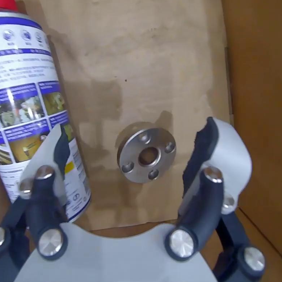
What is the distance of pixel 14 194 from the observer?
121 mm

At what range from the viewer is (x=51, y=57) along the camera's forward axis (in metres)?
0.123

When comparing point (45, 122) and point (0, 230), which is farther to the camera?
point (45, 122)

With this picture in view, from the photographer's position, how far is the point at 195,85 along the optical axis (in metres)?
0.168

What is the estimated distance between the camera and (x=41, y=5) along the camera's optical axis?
13.2 cm

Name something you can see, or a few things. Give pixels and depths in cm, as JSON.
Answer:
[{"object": "metal flange", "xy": [146, 156], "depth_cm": 16.4}, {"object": "spray can", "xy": [17, 109], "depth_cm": 10.2}]

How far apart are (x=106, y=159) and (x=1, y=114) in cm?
10.5

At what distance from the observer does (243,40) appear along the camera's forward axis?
0.442 ft

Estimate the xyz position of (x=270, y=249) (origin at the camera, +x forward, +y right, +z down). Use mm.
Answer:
(162, 114, 96)

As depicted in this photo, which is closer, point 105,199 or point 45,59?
point 45,59

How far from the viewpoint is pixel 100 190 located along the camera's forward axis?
19.4 centimetres

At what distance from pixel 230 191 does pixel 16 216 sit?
9.9 cm

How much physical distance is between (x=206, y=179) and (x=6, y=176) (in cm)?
13.1

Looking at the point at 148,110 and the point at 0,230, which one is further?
the point at 148,110

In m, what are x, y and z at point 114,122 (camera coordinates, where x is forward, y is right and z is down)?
(0.172, -0.028, -0.018)

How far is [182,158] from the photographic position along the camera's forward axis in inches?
7.49

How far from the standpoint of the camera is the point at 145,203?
204 millimetres

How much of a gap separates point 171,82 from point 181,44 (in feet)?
0.116
